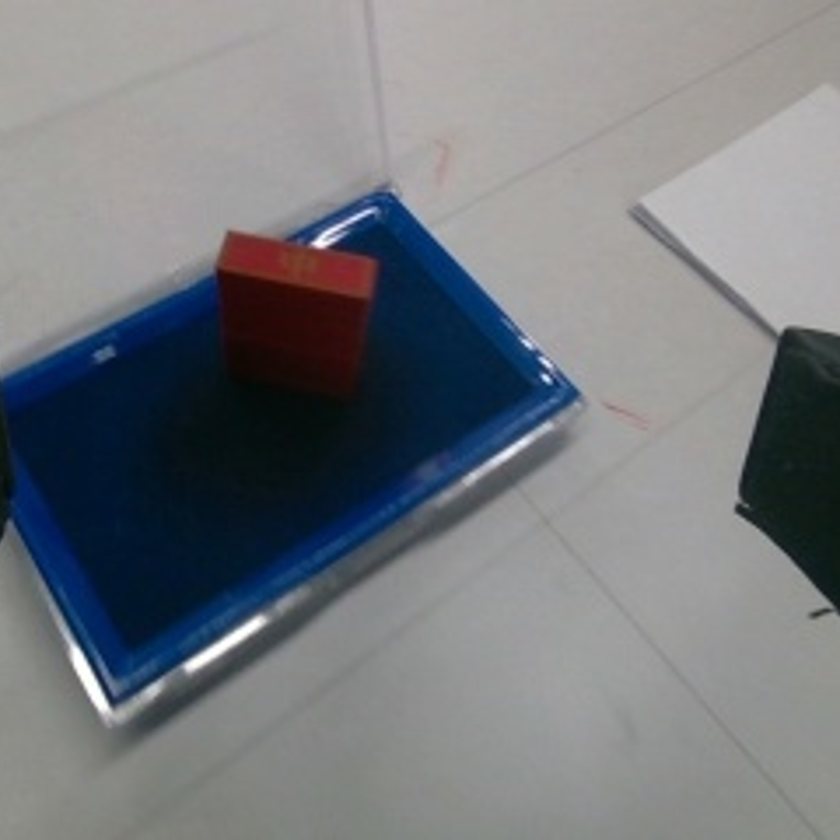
Prompt: What's the z-distance of the open blue ink pad case from the camera? No need to be exact.
Response: ~7 inches

Prompt: Before I pick it up, is the small red block wider than 3 inches? Write 1 for yes and 0 for no.
Response: 0

Prompt: Find the distance between the small red block and the camera. No need to be exact.
Response: ~6 inches

